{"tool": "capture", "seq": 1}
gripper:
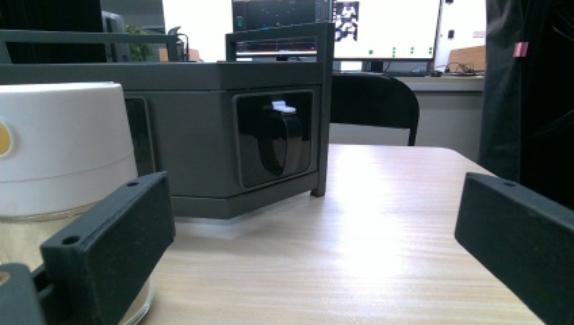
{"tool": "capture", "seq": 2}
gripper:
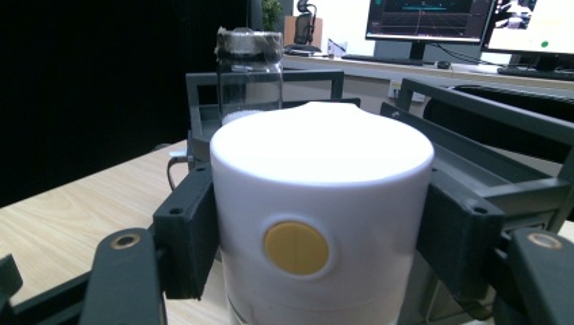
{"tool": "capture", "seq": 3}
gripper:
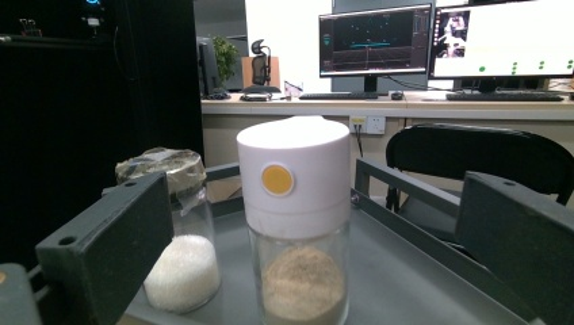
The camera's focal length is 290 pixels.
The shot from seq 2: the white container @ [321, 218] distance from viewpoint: 0.062 m
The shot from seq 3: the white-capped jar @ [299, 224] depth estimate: 0.153 m
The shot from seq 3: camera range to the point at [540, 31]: 1.350 m
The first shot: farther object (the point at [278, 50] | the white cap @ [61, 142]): The point at [278, 50]
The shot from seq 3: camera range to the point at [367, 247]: 0.277 m
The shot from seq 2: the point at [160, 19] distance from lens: 1.532 m
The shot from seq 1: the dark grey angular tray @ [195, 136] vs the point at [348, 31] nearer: The dark grey angular tray @ [195, 136]
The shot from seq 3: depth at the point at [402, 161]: 0.960 m
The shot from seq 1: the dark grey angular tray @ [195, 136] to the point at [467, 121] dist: 1.695 m
